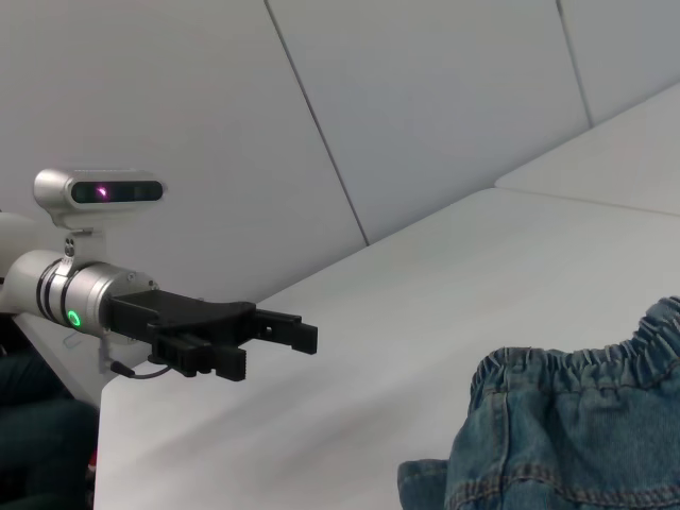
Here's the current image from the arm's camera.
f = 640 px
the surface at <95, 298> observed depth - 46.4 centimeters
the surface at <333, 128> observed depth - 86.9 centimeters
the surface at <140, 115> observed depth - 78.9 centimeters
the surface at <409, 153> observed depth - 91.2 centimeters
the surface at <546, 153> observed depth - 97.3 centimeters
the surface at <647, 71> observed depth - 100.2 centimeters
